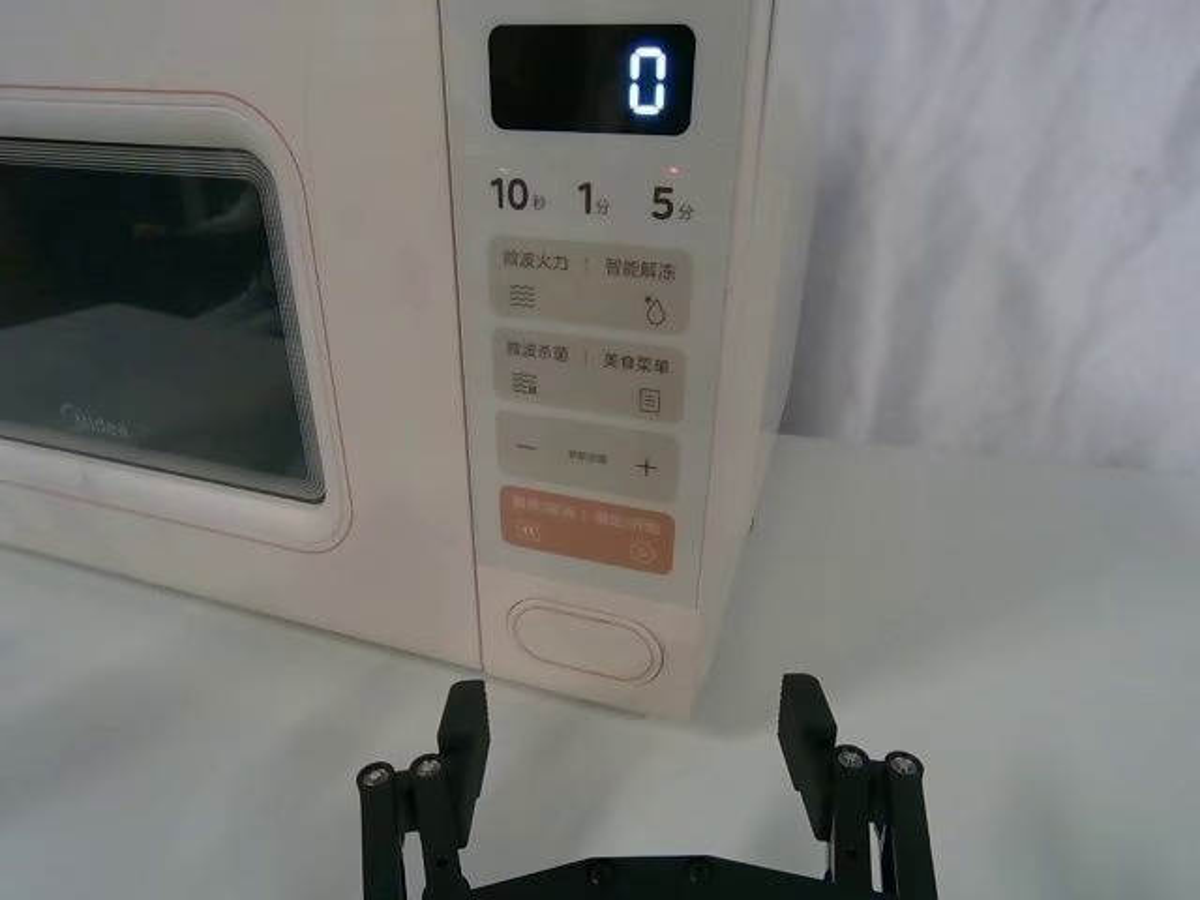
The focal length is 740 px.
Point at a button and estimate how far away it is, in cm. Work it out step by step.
Position in the image: (572, 638)
Endpoints: (511, 624), (661, 659)
Size in the image = sqrt((661 - 511)^2 + (659 - 624)^2) = 154 px
Real size: about 5.7 cm
Depth = focal length * real size / size in the image = 740 * 5.7 / 154 = 27.4 cm
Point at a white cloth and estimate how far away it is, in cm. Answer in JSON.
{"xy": [1002, 304], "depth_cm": 53.6}
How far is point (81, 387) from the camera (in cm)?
28.1
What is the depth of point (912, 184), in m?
0.52
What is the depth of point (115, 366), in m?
0.27
